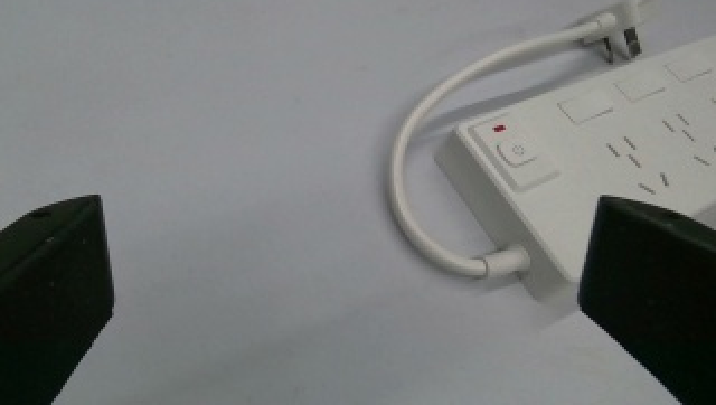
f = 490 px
Q1. How far does the camera sit from the point at column 144, row 323 in millimetres? Roughly is fine.
A1. Approximately 176 millimetres.

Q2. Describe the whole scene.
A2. A white power strip with a thick white cord lies on a plain pale surface, partly cut off by the right edge of the photo. The cord curves around from the end of the strip to a plug near the top right. Two dark gripper fingers show at the left and right edges.

Q3. Is it the strip seen at column 625, row 146 or the point at column 184, row 316 that's farther from the camera?
A3. The strip seen at column 625, row 146.

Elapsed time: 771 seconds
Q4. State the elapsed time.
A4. 771 seconds

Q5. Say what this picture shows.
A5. The picture shows a white power strip and its plug on a pale surface, seen between two dark gripper fingers.

Q6. Under 400 millimetres from the camera, the point at column 576, row 61? (Y/N)
A6. Y.

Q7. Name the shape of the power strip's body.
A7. A long rectangular box

